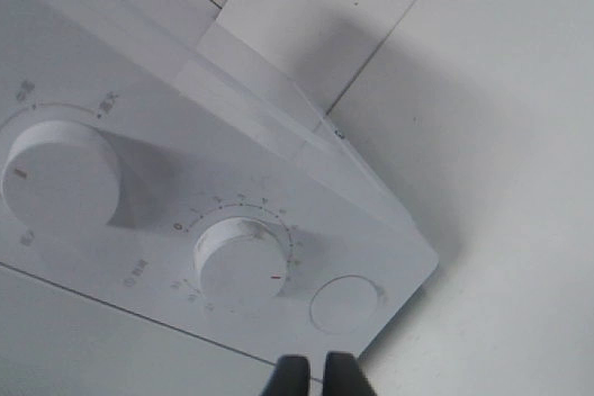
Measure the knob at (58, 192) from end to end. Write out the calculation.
True size ~ 3.9 cm
Endpoints: (54, 234), (66, 122)
Size in pixels = sqrt((66 - 54)**2 + (234 - 122)**2) = 113 px
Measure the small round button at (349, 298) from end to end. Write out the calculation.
True size ~ 3.4 cm
Endpoints: (319, 329), (368, 280)
Size in pixels = sqrt((368 - 319)**2 + (329 - 280)**2) = 69 px
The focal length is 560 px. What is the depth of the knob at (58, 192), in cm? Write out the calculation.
Distance from the camera = focal length * true size / size in pixels = 560 * 3.9 / 113 = 19.3 cm
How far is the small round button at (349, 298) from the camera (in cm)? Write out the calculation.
Distance from the camera = focal length * true size / size in pixels = 560 * 3.4 / 69 = 27.6 cm
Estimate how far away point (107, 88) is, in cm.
19.0
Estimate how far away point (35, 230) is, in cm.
19.4
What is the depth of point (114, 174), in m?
0.19
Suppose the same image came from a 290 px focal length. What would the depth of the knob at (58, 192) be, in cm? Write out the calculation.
Distance from the camera = focal length * true size / size in pixels = 290 * 3.9 / 113 = 10.0 cm
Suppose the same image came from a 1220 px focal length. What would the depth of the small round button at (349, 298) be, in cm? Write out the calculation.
Distance from the camera = focal length * true size / size in pixels = 1220 * 3.4 / 69 = 60.1 cm
